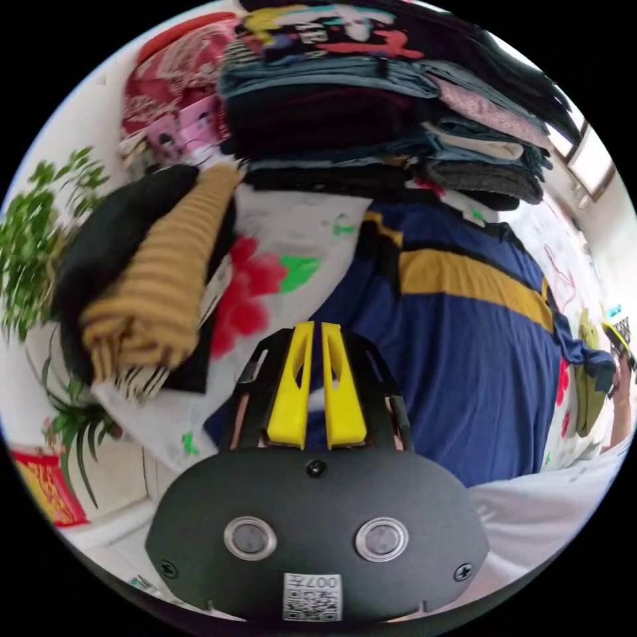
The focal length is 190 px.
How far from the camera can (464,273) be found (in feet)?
0.83

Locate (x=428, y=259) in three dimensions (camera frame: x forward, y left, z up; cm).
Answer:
(25.7, -17.2, 10.0)

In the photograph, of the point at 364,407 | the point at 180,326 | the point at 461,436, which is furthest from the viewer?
the point at 461,436

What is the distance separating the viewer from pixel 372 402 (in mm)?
71

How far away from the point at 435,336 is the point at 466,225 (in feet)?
0.93

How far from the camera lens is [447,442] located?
0.18 m

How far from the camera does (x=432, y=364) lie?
0.21 meters

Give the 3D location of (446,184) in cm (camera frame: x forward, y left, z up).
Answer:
(29.1, -28.7, 31.4)

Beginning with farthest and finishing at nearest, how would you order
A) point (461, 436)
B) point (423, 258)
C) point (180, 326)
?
point (423, 258) > point (461, 436) > point (180, 326)

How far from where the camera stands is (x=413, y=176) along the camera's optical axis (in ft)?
0.93

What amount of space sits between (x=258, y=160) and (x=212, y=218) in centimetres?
21.6

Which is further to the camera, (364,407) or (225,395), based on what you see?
(225,395)

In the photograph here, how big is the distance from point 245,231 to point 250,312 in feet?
0.49

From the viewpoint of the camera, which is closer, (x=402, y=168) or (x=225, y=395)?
(x=225, y=395)

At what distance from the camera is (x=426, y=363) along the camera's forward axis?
215 millimetres

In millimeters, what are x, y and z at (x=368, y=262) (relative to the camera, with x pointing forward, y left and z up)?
(239, -65, 82)

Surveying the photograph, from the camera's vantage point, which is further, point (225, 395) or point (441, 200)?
point (441, 200)

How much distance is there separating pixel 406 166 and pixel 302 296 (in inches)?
12.95

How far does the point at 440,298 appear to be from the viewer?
0.24 metres

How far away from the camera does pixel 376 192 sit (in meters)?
0.29

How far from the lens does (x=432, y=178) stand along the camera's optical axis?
29.2 centimetres

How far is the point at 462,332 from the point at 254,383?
27.8cm

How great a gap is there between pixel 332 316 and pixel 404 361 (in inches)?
4.19
